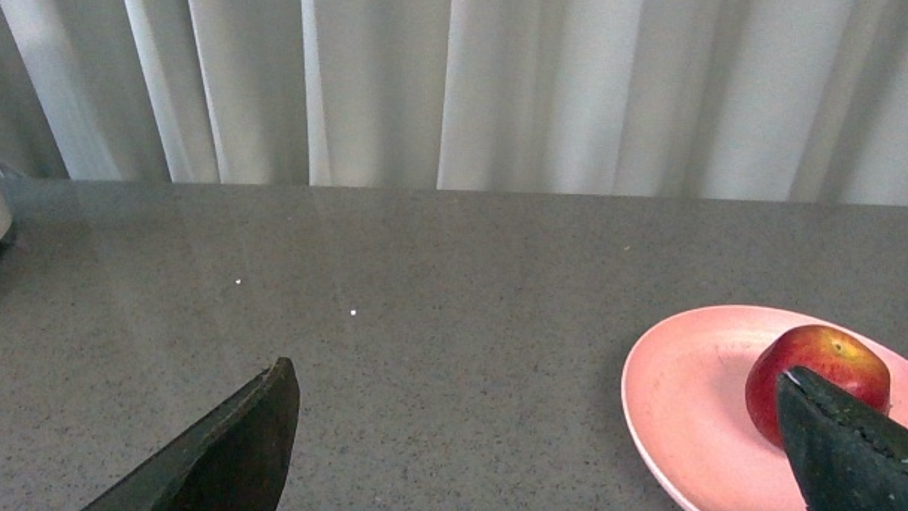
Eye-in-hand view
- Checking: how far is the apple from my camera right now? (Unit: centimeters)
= 35.7
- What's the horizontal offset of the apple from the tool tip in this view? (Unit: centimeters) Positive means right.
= +20.5
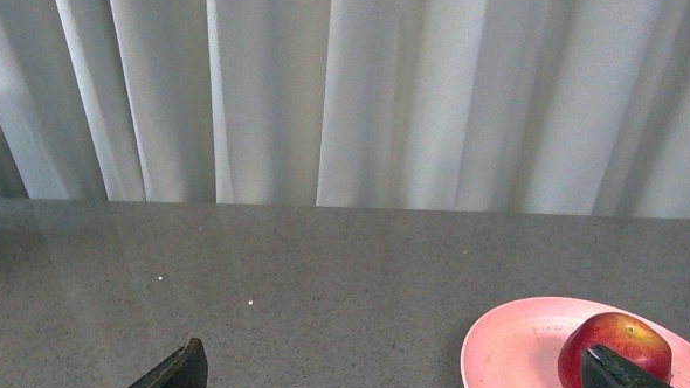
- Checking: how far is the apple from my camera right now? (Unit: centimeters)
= 35.8
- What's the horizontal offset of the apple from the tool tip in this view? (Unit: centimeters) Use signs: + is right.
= +20.4
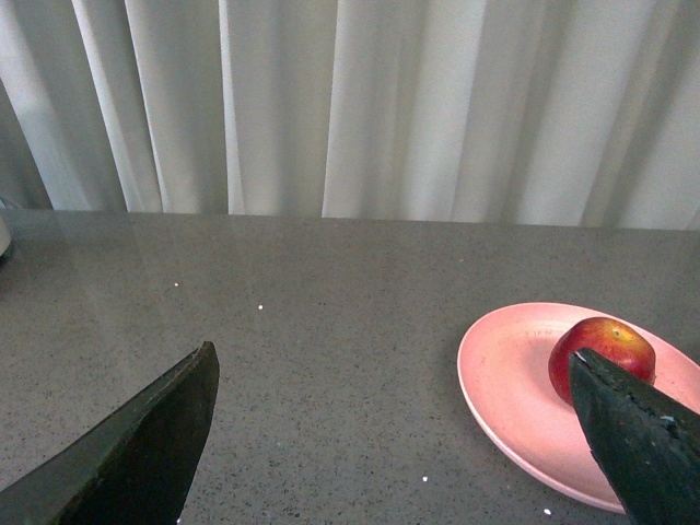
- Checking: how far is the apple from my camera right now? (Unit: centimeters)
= 35.6
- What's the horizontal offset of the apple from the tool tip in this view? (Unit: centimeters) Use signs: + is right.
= +20.3
